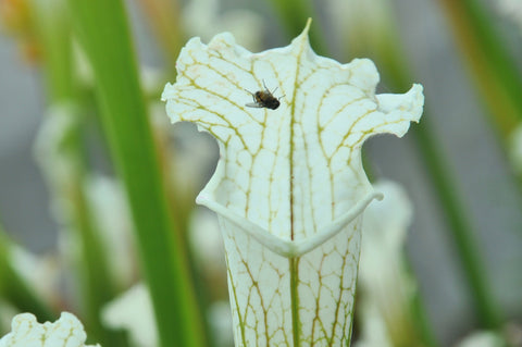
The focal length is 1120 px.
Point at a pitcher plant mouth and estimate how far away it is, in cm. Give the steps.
Position in the image: (289, 244)
Opposite edges: (196, 200), (381, 198)
Apparent span = √((381 − 196)² + (200 − 198)²) = 185 px
True span ≈ 4.1 cm
Distance from the camera = focal length × true span / apparent span = 1120 × 4.1 / 185 = 24.8 cm
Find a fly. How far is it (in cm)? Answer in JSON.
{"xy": [263, 99], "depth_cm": 24.9}
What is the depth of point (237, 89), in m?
0.252
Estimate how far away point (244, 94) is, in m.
0.252
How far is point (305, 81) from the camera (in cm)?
25.1
